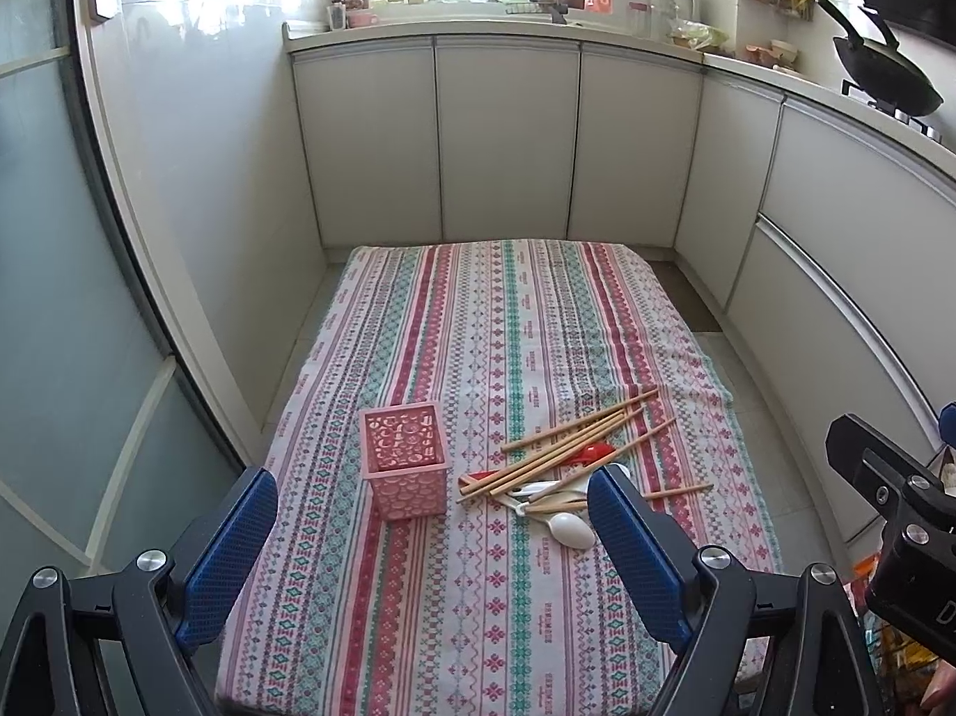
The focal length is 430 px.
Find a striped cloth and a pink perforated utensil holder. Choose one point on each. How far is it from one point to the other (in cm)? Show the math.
Striped cloth: at (460, 623), depth: about 33.9 cm
Pink perforated utensil holder: at (402, 437), depth: about 41.8 cm
Offset across the image: about 17.5 cm
Depth offset = 41.8 - 33.9 = 7.9 cm
Distance = sqrt(offset across the image^2 + depth offset^2) = sqrt(17.5^2 + 7.9^2) = 19.2 cm
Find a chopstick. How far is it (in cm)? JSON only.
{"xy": [649, 393], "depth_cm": 52.5}
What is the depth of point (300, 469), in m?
0.469
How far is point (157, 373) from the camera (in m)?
0.412
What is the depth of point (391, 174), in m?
1.200
